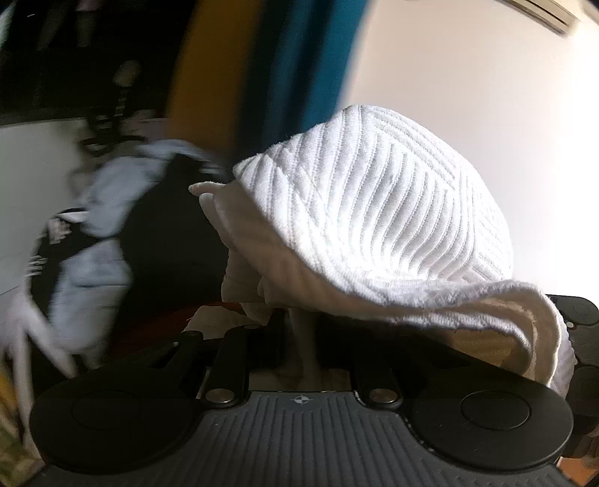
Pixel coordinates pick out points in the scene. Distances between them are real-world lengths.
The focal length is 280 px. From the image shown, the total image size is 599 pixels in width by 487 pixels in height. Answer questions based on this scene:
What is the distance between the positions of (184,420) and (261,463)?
0.022m

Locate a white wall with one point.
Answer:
(486,93)

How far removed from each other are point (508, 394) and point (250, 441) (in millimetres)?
67

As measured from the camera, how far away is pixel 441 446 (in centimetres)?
4.2

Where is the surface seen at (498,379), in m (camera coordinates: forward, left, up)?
(0.059, -0.057, -0.038)

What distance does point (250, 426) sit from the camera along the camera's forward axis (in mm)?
52

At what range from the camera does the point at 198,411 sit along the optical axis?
5.6 cm

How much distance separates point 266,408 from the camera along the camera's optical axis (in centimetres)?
5.9

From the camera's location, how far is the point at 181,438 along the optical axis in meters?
0.046

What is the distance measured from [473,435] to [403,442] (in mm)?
17

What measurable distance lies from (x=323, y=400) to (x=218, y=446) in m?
0.029

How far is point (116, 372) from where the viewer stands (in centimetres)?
6.2

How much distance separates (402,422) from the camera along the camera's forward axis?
5.3 centimetres

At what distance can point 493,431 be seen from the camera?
0.042 meters

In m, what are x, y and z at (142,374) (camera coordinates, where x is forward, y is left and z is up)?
(0.065, 0.045, -0.036)
